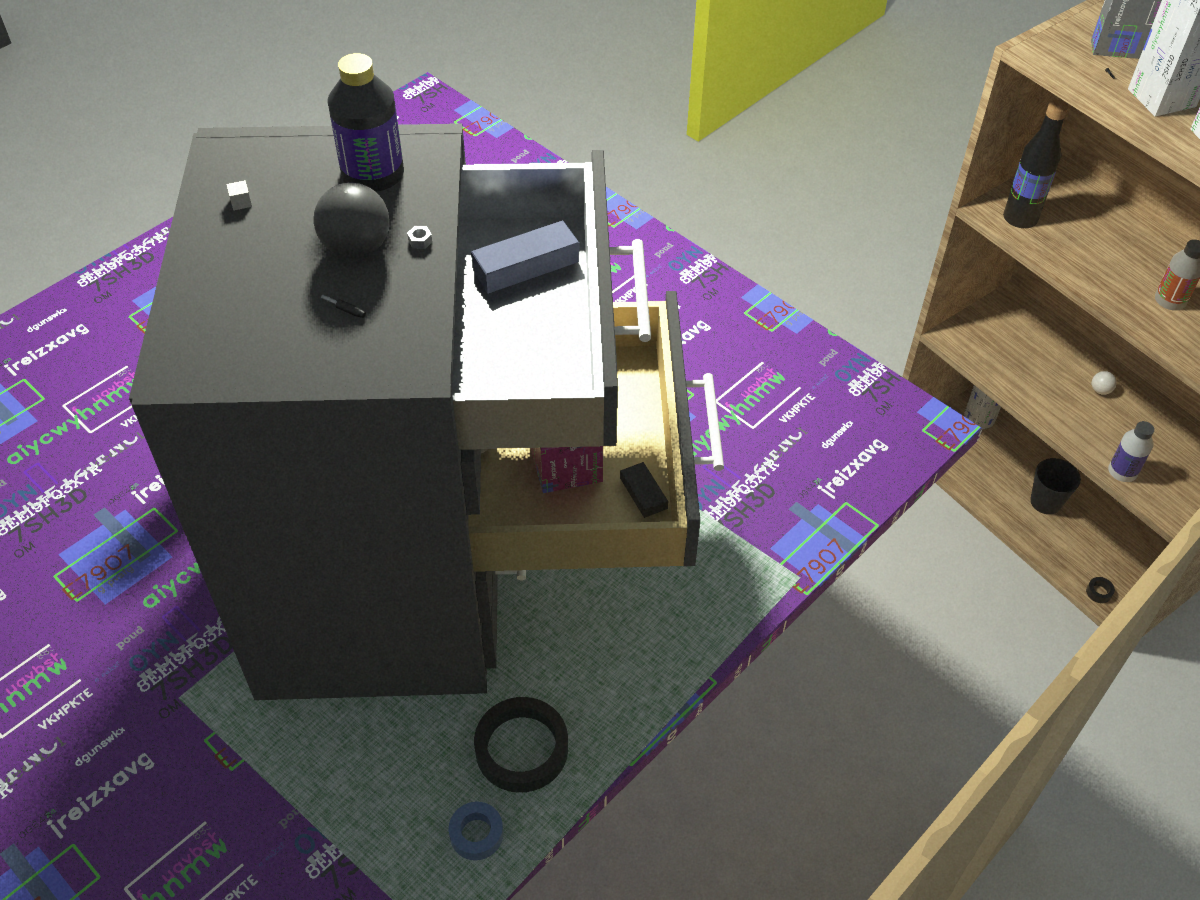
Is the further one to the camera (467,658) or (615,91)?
(615,91)

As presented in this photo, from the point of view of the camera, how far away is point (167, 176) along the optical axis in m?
3.296

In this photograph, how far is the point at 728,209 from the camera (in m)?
3.236

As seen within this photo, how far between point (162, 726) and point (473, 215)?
664 mm

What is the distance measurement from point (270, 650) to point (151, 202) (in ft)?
7.043

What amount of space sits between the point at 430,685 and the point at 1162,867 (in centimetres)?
142.5

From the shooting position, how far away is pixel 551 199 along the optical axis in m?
1.355

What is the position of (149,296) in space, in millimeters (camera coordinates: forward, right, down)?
(1882, -645, -220)

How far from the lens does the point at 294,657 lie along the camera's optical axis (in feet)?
4.637

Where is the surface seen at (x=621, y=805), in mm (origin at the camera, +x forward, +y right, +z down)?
(2273, 37, 615)

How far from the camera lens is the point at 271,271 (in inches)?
46.54

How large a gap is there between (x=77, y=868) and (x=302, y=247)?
27.34 inches

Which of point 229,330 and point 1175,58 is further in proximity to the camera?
point 1175,58

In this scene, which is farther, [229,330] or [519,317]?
[519,317]

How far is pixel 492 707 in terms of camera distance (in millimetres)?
1455

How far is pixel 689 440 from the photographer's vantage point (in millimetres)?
1343

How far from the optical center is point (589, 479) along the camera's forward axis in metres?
1.399
